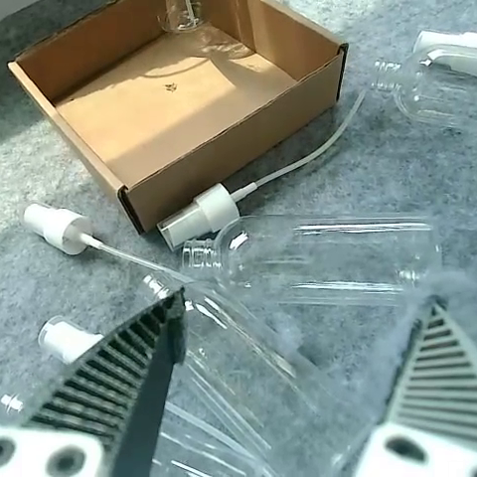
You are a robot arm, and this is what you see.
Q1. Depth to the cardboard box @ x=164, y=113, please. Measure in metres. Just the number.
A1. 0.304

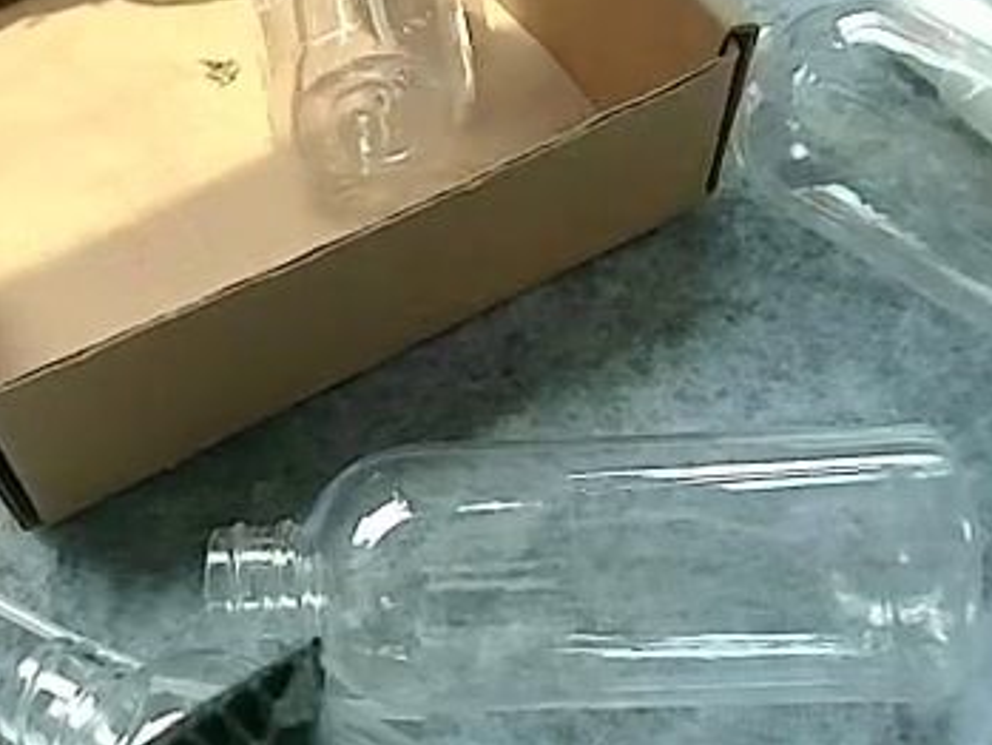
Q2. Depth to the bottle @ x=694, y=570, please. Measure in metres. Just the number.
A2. 0.219

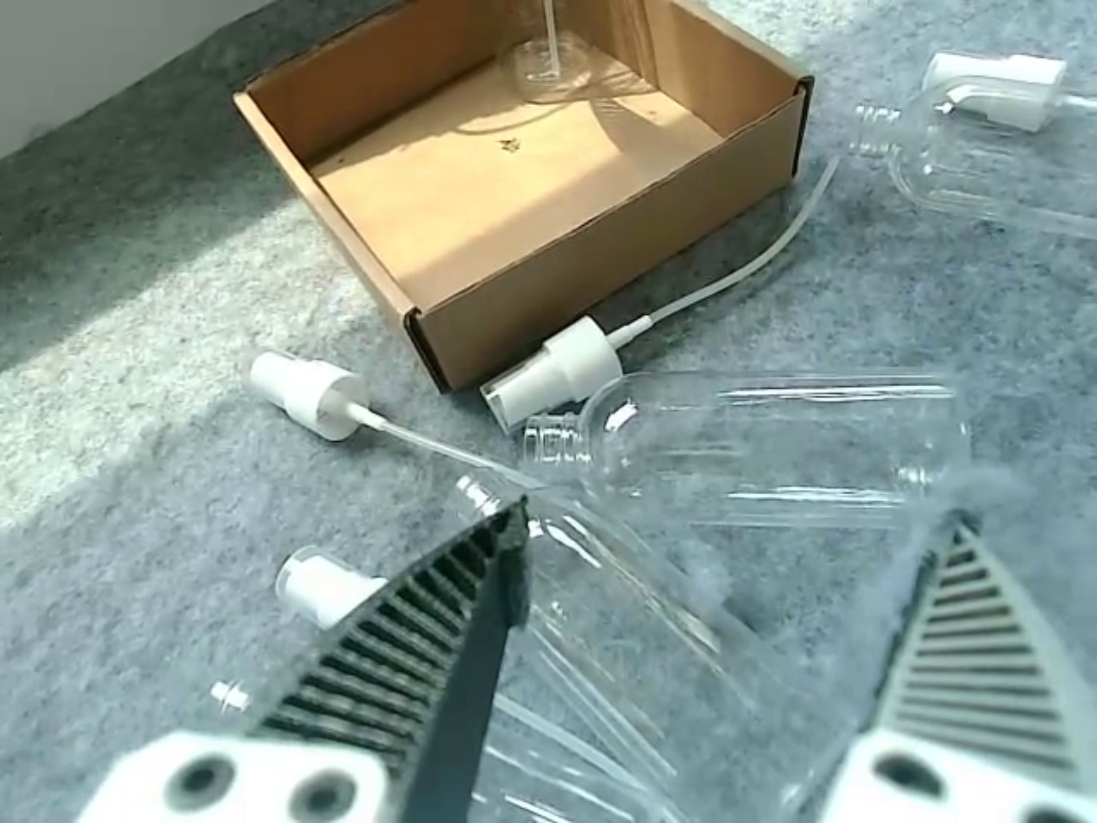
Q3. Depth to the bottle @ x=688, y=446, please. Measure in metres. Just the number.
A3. 0.234

